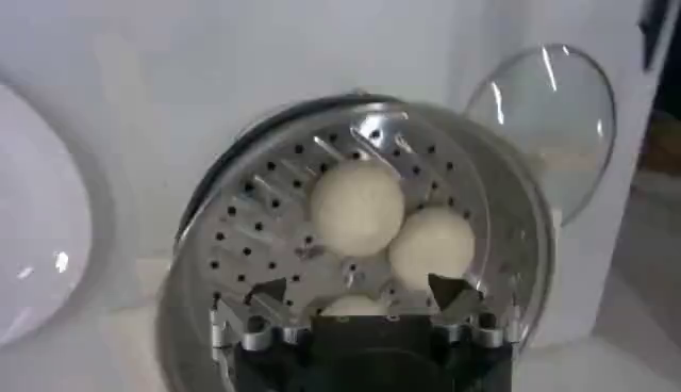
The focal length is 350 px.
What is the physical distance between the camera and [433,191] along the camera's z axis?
31.3 centimetres

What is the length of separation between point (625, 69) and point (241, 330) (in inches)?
26.43

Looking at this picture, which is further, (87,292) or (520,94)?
(520,94)

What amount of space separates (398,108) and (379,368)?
156mm

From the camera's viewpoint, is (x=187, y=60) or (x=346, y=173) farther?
(x=187, y=60)

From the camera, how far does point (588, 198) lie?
58.5cm

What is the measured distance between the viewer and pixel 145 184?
37.7 centimetres

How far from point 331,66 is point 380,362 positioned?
0.358 m

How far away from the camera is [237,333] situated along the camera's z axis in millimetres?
127

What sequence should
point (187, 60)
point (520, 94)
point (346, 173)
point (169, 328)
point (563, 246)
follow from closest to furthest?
1. point (169, 328)
2. point (346, 173)
3. point (187, 60)
4. point (520, 94)
5. point (563, 246)

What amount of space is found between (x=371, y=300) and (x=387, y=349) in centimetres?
21.8

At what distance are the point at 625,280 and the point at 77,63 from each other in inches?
41.91

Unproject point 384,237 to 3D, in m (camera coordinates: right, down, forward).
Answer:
(0.031, 0.027, 0.261)

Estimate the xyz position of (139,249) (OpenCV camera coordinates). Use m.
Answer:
(-0.233, 0.056, 0.395)

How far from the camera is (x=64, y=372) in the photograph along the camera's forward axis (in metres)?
0.410

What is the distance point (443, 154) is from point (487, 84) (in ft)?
0.744

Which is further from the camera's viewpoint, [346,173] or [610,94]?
[610,94]

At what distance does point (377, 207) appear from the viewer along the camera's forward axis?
0.250 metres

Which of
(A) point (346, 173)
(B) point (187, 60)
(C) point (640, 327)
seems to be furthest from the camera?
(C) point (640, 327)

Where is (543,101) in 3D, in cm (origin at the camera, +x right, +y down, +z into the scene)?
(29.2, -14.5, 50.1)

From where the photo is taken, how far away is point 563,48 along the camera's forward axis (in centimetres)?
48.6

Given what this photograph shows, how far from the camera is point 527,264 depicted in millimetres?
300

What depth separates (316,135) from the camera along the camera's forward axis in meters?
0.269
